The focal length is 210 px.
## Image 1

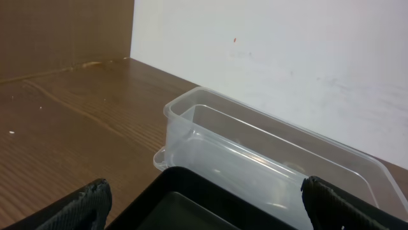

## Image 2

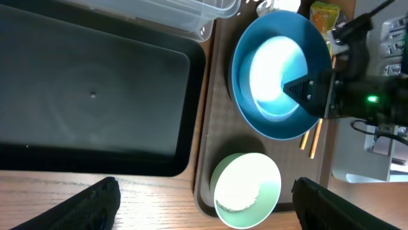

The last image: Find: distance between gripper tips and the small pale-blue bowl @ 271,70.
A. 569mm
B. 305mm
B. 305mm
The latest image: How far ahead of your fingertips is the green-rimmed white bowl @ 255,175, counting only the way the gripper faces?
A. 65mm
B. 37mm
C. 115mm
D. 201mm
D. 201mm
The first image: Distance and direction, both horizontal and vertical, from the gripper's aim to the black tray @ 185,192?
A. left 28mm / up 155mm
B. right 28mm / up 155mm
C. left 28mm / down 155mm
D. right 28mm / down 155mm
C. left 28mm / down 155mm
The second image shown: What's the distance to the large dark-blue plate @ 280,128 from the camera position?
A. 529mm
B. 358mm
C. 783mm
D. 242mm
B. 358mm
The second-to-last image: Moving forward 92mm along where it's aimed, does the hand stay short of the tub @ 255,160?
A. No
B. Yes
B. Yes
